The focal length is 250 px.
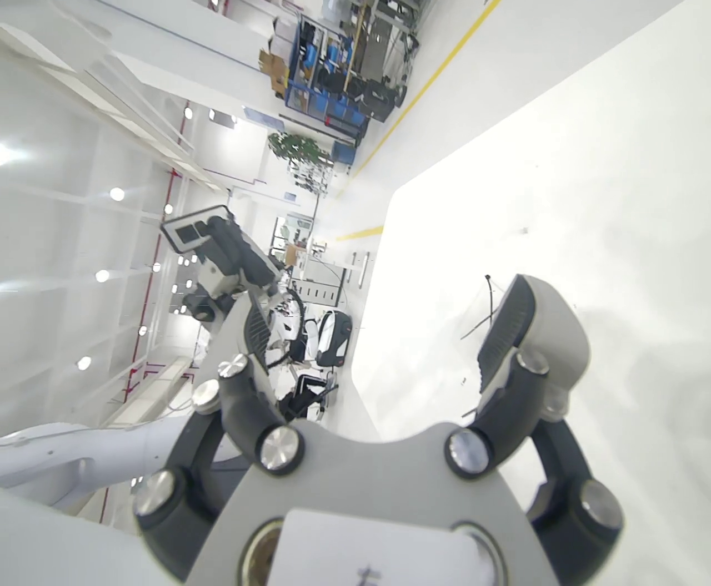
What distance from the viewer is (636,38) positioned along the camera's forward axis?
0.227 metres

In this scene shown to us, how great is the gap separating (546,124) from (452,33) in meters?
2.855

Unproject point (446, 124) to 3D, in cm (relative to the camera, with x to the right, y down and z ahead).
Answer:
(56.2, -120.8, 198.1)

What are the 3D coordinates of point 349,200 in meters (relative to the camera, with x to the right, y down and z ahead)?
(-0.544, -1.453, 4.847)

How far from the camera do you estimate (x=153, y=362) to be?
19.689ft

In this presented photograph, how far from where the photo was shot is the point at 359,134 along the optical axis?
4.901m

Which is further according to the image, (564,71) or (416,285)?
(564,71)

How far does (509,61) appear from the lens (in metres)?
1.446

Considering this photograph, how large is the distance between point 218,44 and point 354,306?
4.671 m

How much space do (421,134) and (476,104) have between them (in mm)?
834

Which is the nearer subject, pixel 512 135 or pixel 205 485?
pixel 205 485

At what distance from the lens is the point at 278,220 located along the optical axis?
254.62 inches

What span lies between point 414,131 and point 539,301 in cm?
296.7

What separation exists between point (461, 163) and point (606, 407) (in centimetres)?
40.7

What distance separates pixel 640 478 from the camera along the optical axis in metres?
0.162

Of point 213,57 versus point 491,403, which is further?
point 213,57

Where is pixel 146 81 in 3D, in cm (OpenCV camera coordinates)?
(-377.3, -315.9, 405.0)

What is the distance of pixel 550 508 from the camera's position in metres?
0.062

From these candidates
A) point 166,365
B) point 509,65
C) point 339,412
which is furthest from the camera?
point 166,365

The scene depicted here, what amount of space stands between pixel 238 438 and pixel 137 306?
7.810 m

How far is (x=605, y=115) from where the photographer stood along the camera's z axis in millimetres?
239

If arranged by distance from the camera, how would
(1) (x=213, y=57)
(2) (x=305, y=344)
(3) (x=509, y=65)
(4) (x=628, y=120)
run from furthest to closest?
(1) (x=213, y=57)
(2) (x=305, y=344)
(3) (x=509, y=65)
(4) (x=628, y=120)

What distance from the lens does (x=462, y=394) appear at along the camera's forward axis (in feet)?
1.058
